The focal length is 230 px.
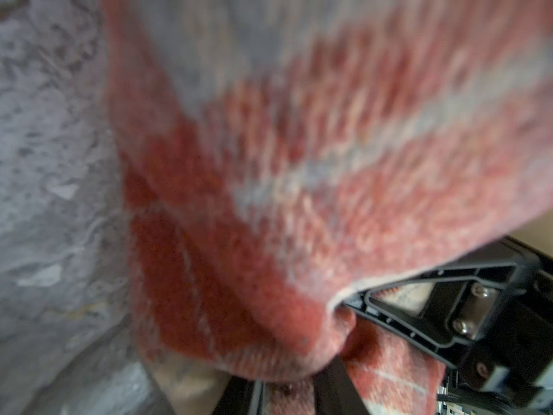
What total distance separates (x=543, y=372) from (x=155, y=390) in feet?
0.47

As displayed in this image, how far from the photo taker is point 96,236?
64mm

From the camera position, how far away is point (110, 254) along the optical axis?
6.7 cm

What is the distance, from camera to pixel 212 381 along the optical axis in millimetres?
75

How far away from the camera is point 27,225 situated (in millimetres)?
55

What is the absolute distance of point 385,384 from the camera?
9.1 centimetres

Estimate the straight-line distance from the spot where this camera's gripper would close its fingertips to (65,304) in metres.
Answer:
0.07

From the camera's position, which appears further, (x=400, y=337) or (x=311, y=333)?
(x=400, y=337)

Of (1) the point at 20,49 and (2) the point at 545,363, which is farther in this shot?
(2) the point at 545,363

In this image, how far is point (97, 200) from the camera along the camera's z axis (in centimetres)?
6.4

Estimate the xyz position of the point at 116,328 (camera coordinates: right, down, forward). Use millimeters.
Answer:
(-45, 32, 68)

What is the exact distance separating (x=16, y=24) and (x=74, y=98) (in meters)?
0.01

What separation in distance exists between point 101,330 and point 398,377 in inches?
4.29

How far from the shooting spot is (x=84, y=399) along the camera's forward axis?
0.06 meters

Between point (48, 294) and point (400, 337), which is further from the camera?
point (400, 337)

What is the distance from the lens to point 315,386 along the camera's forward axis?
7.1 centimetres

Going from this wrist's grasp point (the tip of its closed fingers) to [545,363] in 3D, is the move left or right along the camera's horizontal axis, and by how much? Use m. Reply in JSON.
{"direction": "right", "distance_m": 0.098}

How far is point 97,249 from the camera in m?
0.06

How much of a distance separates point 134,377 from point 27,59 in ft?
0.27

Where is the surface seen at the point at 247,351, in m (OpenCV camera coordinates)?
(-0.008, 0.040, 0.069)

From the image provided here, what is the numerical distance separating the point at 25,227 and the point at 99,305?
0.03 meters

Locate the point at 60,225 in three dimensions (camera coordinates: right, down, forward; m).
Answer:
(-0.052, 0.004, 0.059)

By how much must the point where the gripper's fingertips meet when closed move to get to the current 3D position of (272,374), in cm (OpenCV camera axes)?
(-0.6, -0.6, -2.6)
